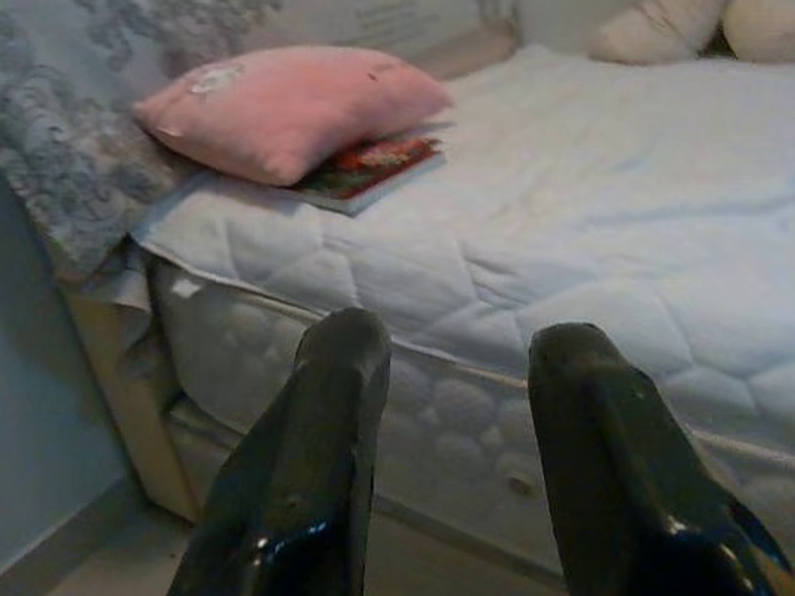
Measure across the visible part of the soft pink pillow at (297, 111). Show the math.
True size ≈ 36.3 cm
Endpoints: (167, 146), (431, 75)
Apparent size = √((431 - 167)² + (146 - 75)²) = 273 px
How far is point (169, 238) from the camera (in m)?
0.70
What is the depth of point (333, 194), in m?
0.66
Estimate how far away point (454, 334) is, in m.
0.55
